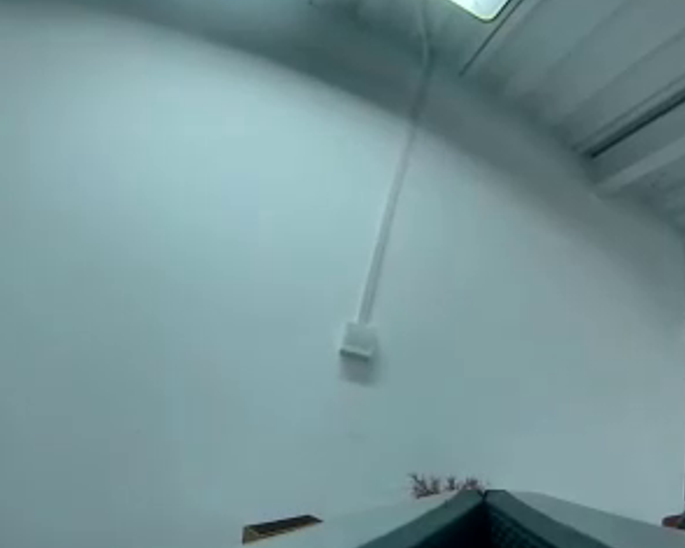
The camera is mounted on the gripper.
Tell me the distance from the camera to point (595, 453). Answer in cm.
Answer: 106.2
Depth to point (569, 92), please. Answer in cm.
Answer: 131.8
Please determine whether point (287, 395) is closer to the camera than point (450, 290).
Answer: yes
